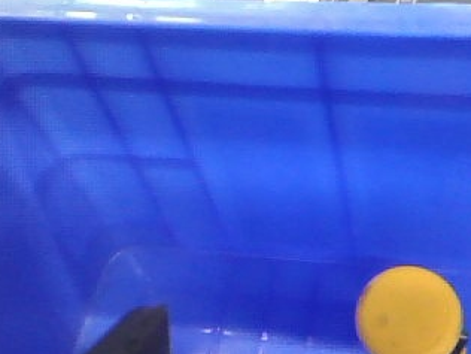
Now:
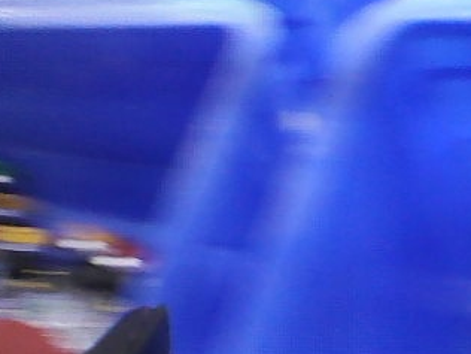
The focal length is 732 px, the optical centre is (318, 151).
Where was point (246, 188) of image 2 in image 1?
out of view
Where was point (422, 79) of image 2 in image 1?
[3, 87]
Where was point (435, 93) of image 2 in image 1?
[23, 104]
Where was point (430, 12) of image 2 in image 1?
[1, 10]
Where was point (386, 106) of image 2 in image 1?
out of view
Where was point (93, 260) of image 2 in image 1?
out of view
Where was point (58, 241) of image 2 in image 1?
out of view
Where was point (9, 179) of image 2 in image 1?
out of view
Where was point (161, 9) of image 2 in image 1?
out of view
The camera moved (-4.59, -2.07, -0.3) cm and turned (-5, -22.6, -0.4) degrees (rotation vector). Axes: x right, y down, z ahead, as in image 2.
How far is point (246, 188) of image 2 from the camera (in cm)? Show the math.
Same point in image 1: out of view, so can't triangulate
Depth by eye ≈ 30.8 cm
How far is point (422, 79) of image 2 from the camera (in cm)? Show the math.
Same point in image 1: (3, 87)
Lens distortion: small
Without the rotation = (3, 87) rotated by (5, 22.6, 0.4) degrees = (308, 28)
Shift in x = 308 - 422 = -114 px
Pixels from centre = 308 - 318 = -10 px
Depth = (focal length · move right - pixels from centre · move ahead) / shift = (732 · (-4.59) - (-10) · (-0.3)) / (-114) = (-3359.88 - 3) / (-114) = -3362.88 / (-114) = 29.5 cm
